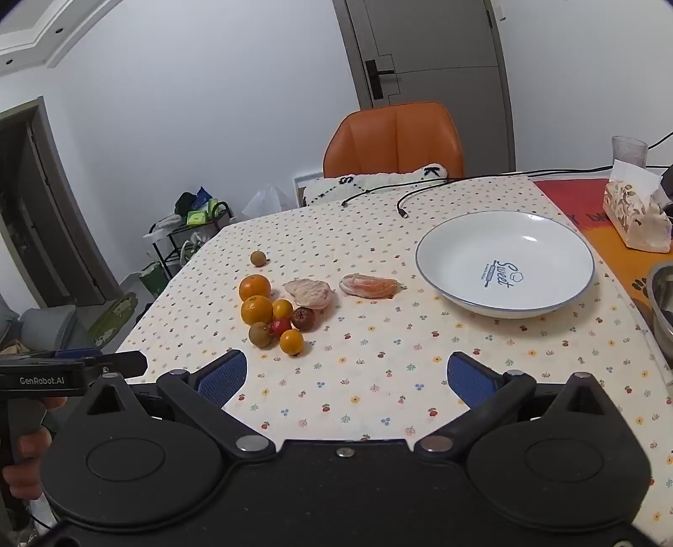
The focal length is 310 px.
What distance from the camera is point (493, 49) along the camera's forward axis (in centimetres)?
128.3

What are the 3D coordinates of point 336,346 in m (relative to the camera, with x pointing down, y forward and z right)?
(0.070, 0.312, -0.009)

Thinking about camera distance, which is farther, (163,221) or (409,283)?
(163,221)

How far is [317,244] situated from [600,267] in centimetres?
42.7

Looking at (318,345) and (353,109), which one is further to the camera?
(353,109)

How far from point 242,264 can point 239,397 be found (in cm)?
29.0

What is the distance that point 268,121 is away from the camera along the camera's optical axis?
5.563 feet

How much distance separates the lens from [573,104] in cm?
84.0

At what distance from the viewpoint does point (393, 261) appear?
0.42m

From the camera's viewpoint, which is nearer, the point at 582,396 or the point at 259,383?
the point at 582,396

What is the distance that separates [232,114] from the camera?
167.8cm

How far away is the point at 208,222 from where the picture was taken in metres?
1.87

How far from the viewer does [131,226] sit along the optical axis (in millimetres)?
2193

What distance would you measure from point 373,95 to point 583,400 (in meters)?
1.82

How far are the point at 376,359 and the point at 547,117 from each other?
145.1 cm

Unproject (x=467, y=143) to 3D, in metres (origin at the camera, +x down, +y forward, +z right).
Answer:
(-0.794, 1.640, 0.716)

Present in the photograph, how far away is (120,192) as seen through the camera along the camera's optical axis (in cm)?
201.7

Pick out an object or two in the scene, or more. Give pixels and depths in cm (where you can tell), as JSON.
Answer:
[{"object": "brown-green kiwi", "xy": [260, 333], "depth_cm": 32.7}, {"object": "glass", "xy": [629, 152]}, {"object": "empty white bowl", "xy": [505, 263], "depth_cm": 34.7}, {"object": "metal bowl", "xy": [663, 303]}, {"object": "tissue pack", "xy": [635, 211]}, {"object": "lone kiwi", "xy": [258, 258], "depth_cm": 49.5}]
